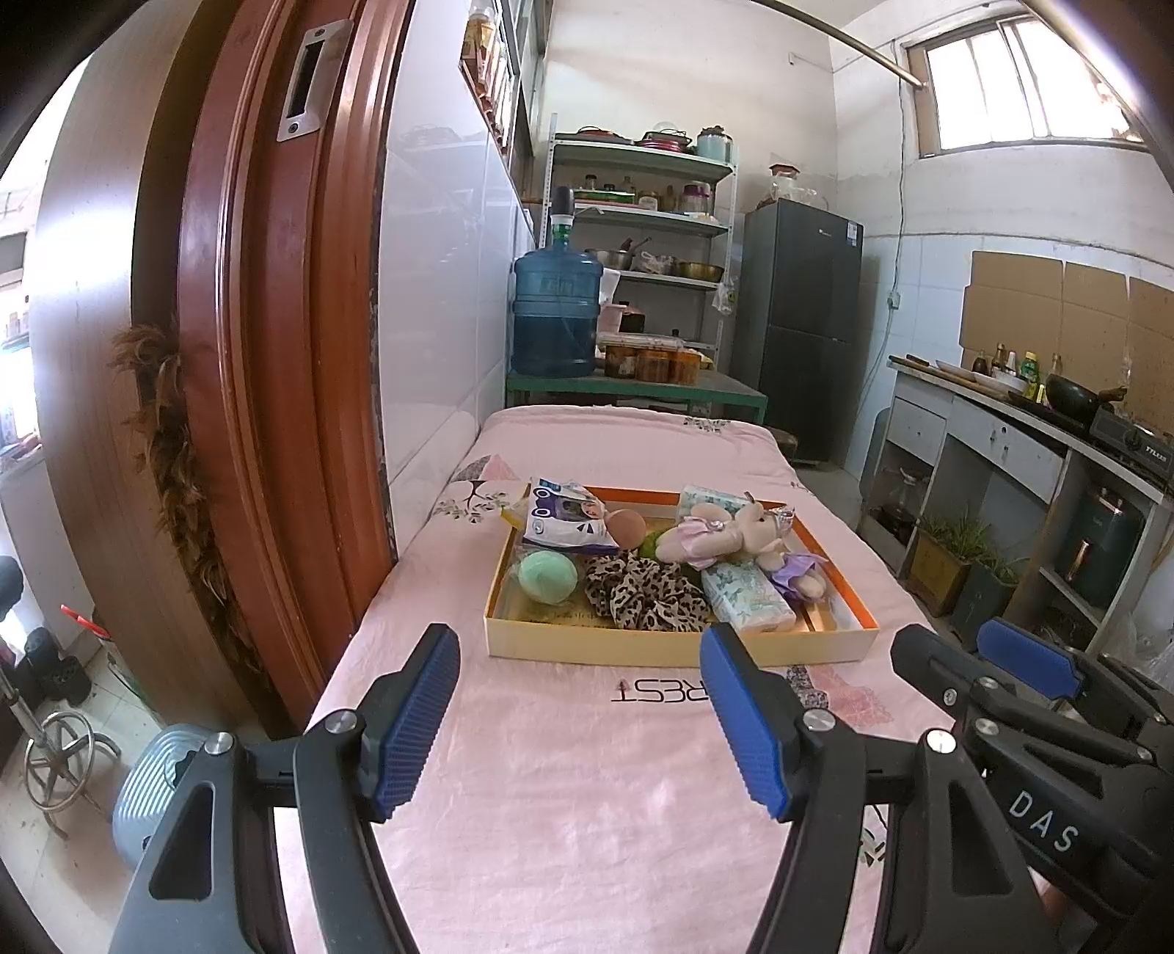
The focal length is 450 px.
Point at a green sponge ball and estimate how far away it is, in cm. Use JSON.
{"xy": [548, 577], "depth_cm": 32.3}
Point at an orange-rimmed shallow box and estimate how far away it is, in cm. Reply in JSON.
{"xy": [683, 647], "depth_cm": 28.8}
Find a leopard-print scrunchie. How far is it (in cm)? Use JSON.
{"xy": [645, 591], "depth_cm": 33.9}
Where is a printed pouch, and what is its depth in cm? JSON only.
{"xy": [566, 518], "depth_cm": 36.1}
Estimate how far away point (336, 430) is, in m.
0.273
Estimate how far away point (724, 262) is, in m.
2.114
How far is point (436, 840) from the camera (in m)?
0.170
